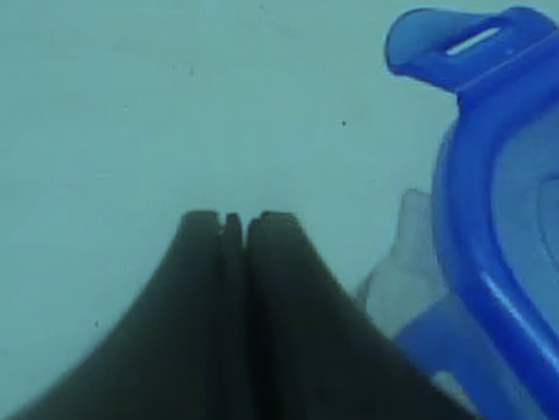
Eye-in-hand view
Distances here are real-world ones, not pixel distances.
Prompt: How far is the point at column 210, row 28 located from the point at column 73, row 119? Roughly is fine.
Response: 8 centimeters

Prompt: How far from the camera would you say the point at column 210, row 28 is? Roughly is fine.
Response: 38 centimeters

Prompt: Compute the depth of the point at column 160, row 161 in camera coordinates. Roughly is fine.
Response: 34 centimeters

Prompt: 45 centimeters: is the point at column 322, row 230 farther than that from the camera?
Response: nope

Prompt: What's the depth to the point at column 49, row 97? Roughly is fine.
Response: 34 centimeters

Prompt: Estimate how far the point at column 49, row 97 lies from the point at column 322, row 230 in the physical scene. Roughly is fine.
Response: 11 centimeters

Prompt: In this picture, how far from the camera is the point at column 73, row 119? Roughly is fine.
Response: 33 centimeters

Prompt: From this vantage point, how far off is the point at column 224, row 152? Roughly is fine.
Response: 35 centimeters

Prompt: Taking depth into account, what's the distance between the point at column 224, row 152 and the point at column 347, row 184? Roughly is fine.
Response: 5 centimeters

